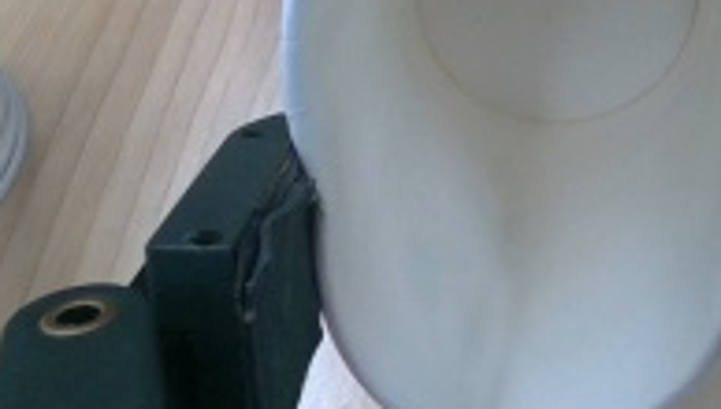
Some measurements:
nearer item, the surface at [321, 210] vs the cup at [540, 113]: the surface at [321, 210]
proximity winner the surface at [135, 16] vs the surface at [384, 340]: the surface at [384, 340]
Euclidean the surface at [444, 98]–the cup at [540, 113]: 1.7 centimetres
camera-to-surface at [540, 384] distance: 9.8 centimetres
est. distance the surface at [384, 340] to the surface at [321, 210]: 1.8 centimetres
